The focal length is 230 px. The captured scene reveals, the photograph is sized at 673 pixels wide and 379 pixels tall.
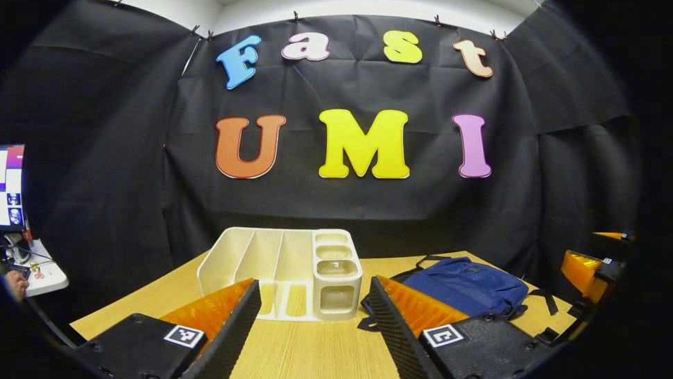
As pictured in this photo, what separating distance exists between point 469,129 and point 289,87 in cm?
76.7

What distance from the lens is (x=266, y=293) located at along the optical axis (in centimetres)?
48.5

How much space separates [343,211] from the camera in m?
0.802

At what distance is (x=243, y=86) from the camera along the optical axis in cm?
81.9

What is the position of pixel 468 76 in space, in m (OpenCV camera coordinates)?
(0.614, -0.571, 0.744)

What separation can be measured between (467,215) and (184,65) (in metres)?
1.585

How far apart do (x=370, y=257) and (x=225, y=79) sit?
1102mm

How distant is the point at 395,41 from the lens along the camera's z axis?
80.9 centimetres

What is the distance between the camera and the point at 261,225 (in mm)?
794

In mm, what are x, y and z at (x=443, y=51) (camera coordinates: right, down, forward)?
(549, -760, 781)

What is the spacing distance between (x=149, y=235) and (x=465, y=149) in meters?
1.364

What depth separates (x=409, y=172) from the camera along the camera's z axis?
800mm

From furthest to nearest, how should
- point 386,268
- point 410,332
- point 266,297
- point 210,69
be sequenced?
point 210,69
point 386,268
point 266,297
point 410,332

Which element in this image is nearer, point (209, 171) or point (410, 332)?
point (410, 332)

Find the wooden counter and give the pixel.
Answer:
[303,367]

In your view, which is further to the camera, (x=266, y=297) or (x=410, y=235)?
(x=410, y=235)

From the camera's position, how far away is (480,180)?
0.755 metres

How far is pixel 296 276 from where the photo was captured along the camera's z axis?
0.574 meters
